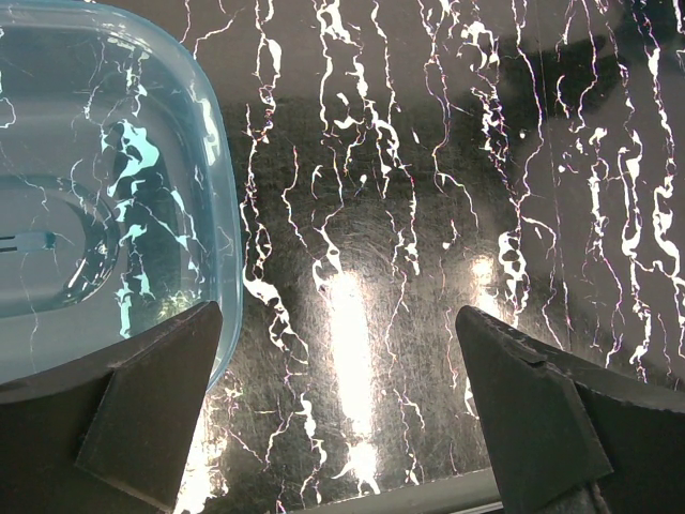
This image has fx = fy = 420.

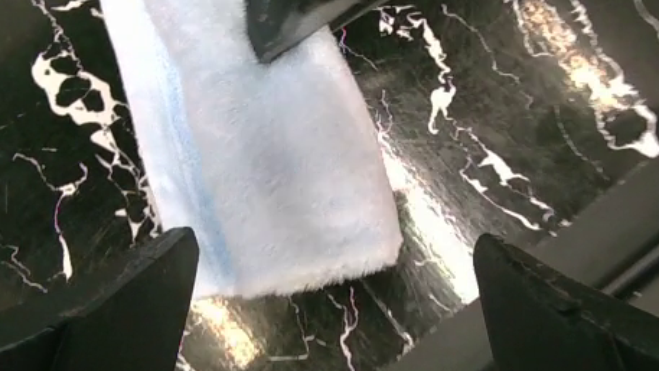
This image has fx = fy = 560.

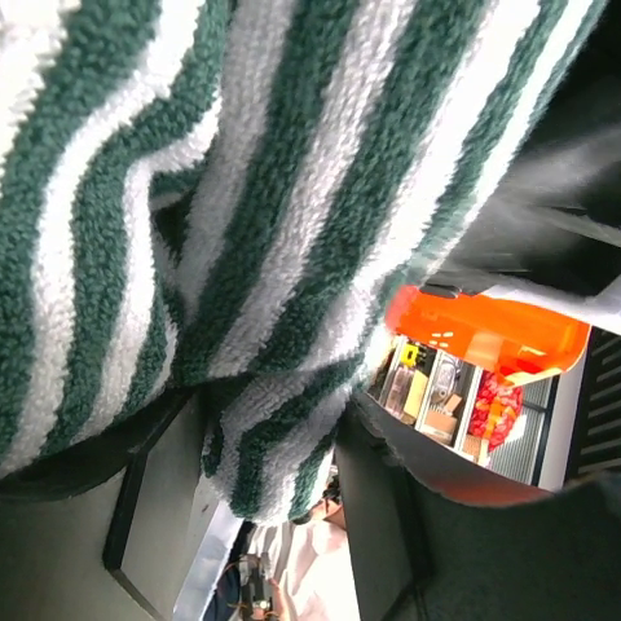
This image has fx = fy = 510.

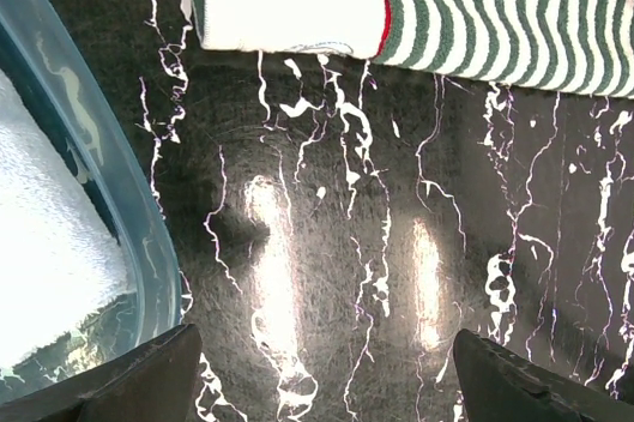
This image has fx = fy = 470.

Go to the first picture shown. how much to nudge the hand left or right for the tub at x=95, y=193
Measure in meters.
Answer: That's 0.181 m to the left.
